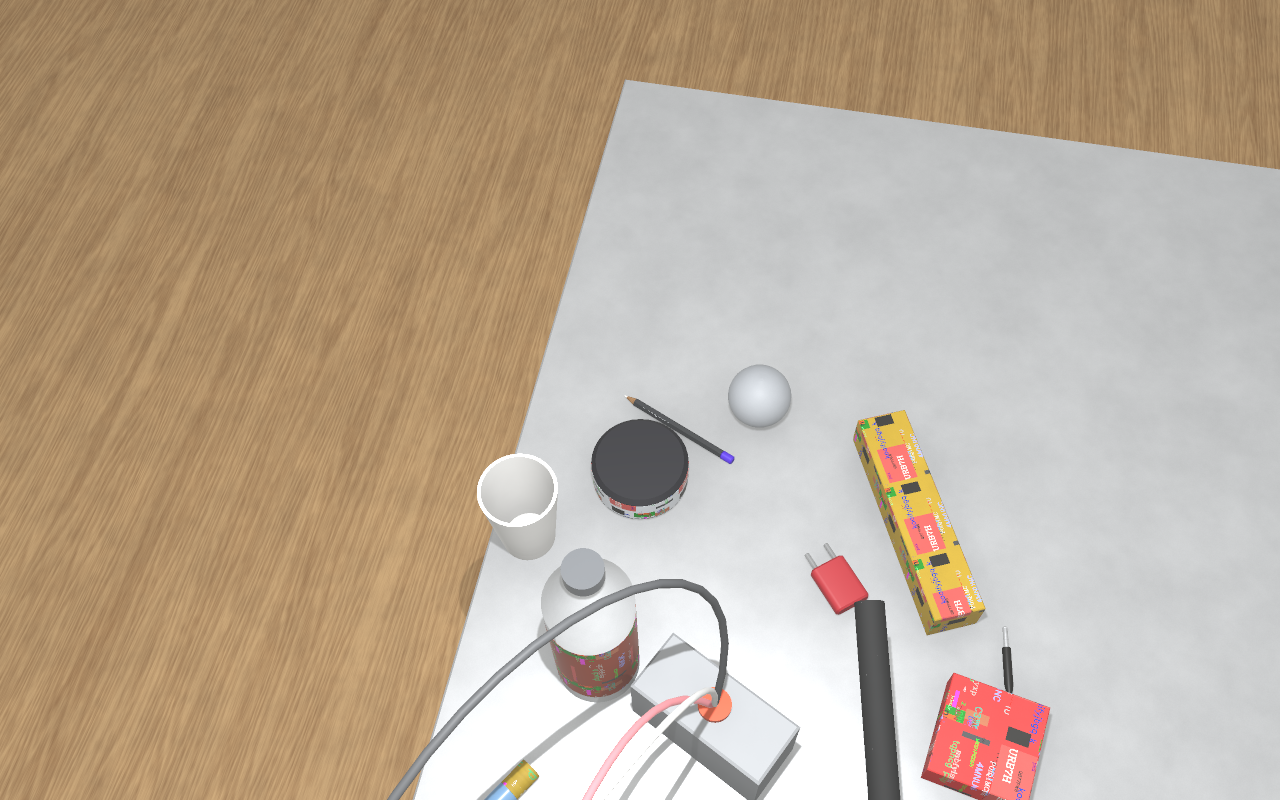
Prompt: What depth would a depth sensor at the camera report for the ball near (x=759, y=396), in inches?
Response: approx. 40.9 inches

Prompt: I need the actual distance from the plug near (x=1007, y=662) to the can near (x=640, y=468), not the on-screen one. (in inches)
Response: approx. 13.4 inches

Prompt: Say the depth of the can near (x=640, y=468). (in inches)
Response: approx. 40.4 inches

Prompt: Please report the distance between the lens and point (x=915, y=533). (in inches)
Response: approx. 38.9 inches

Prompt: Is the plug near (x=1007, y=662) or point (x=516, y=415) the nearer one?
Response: the plug near (x=1007, y=662)

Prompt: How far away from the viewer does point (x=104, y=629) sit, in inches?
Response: approx. 70.0 inches

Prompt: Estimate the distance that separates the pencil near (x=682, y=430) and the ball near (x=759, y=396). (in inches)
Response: approx. 3.2 inches

